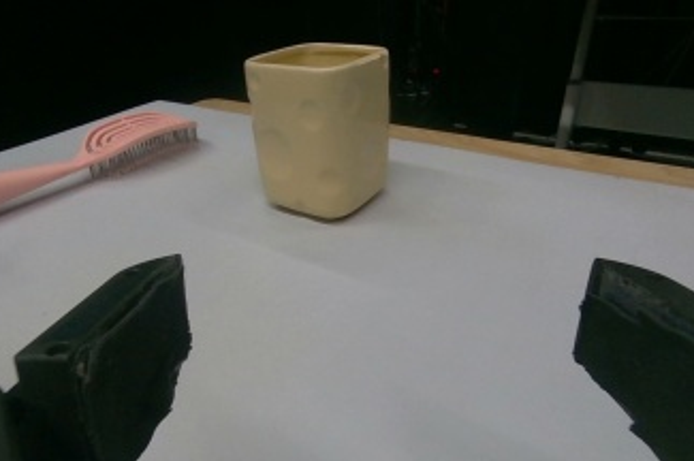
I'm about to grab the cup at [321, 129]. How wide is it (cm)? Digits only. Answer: 10.1
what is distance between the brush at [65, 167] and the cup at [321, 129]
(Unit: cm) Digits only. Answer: 25.7
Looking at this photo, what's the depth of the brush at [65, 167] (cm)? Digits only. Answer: 41.3
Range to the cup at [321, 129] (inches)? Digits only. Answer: 11.9
